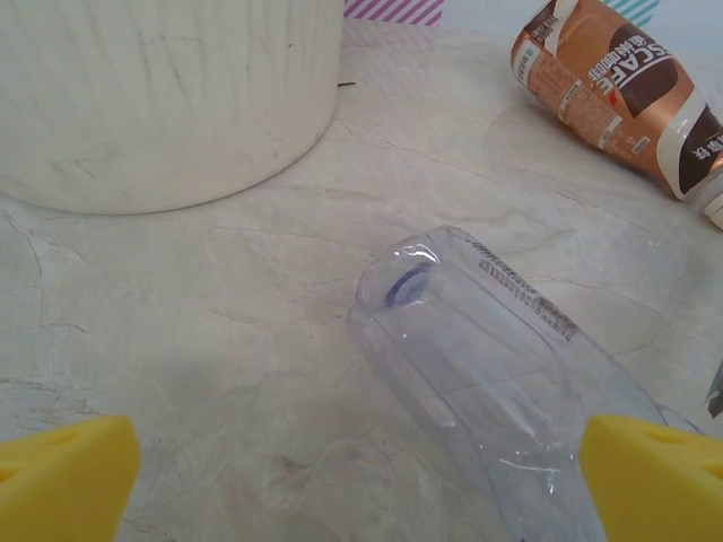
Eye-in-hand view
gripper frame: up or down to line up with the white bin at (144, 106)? Up.
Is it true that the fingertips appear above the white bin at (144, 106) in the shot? No.
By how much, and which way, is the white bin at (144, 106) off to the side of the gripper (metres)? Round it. Left 0.07 metres.
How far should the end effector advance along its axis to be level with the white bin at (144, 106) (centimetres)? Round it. About 10 centimetres.
